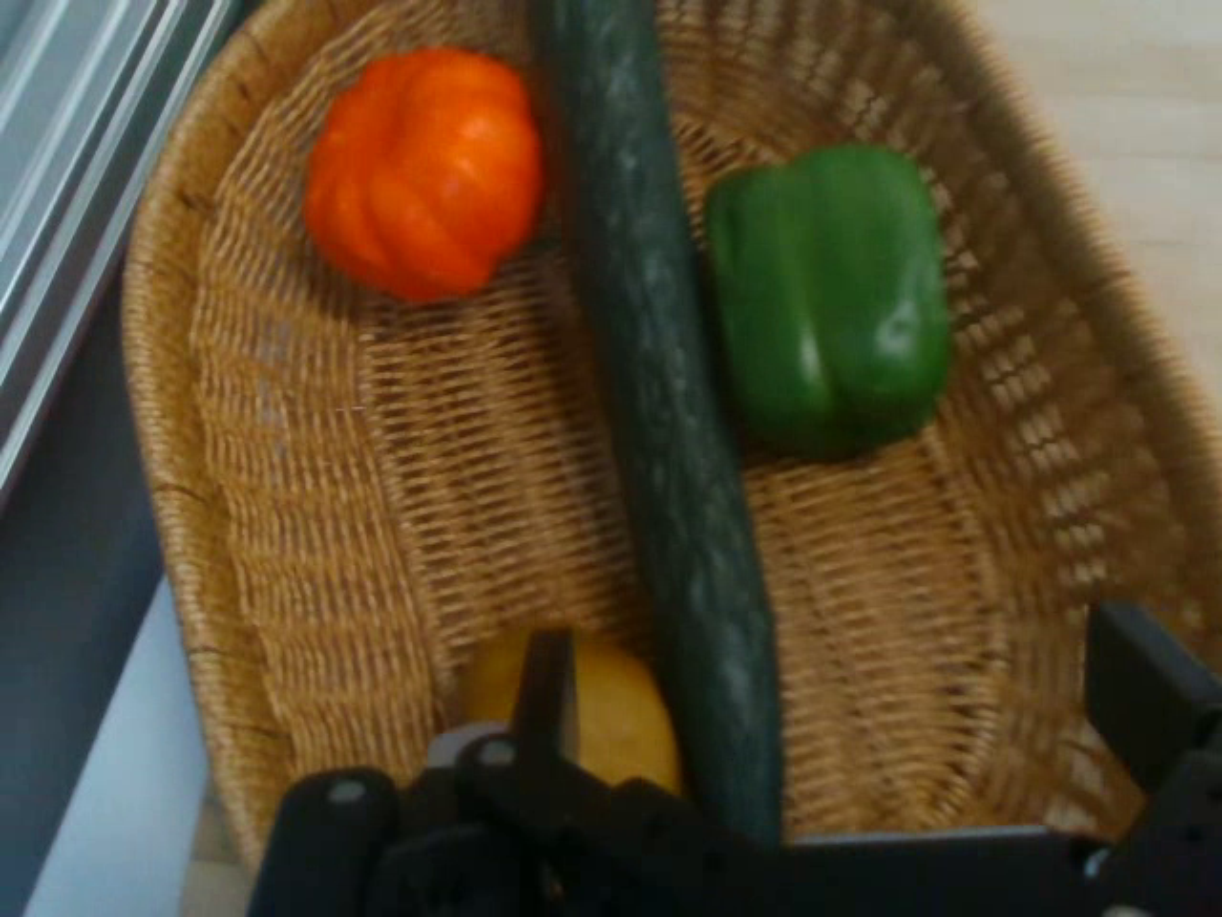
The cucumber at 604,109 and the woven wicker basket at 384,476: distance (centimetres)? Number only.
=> 13.2
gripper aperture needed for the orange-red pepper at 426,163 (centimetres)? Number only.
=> 7.2
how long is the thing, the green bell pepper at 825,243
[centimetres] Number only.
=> 8.6
